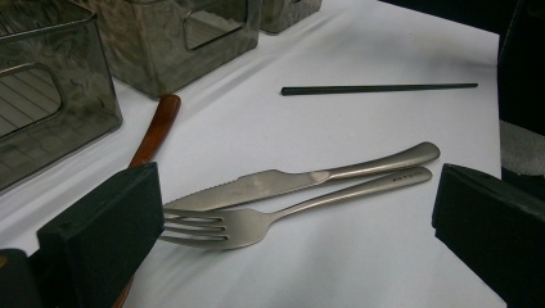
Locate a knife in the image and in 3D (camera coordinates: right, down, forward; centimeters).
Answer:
[302,179], at (2.0, 1.7, 18.8)

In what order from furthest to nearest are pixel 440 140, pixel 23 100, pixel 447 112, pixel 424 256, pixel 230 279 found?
pixel 447 112, pixel 440 140, pixel 23 100, pixel 424 256, pixel 230 279

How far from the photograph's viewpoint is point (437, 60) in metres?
0.356

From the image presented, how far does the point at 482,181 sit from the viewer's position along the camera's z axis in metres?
0.067

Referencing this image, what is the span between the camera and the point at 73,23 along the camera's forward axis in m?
0.145

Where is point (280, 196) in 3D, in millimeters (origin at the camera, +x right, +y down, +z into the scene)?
(5, 27, 177)

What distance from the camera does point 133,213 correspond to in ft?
0.232

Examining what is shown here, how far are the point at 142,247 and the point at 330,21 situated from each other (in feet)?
1.361

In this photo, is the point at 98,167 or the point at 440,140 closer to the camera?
the point at 98,167

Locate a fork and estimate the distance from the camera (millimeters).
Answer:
[257, 222], 162 millimeters

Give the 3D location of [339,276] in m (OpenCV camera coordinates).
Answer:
(0.036, 0.065, 0.147)

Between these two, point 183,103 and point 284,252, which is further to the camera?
point 183,103

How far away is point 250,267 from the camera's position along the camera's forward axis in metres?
0.144

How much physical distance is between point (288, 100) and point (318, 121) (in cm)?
3.5

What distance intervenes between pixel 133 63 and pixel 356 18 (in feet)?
1.135

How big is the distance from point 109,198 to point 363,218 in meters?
0.148

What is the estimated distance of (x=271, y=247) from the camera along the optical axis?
154 mm

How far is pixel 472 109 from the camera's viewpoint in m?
0.286

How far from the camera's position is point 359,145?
8.78 inches

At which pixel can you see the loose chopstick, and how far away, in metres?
[378,89], 0.285 metres
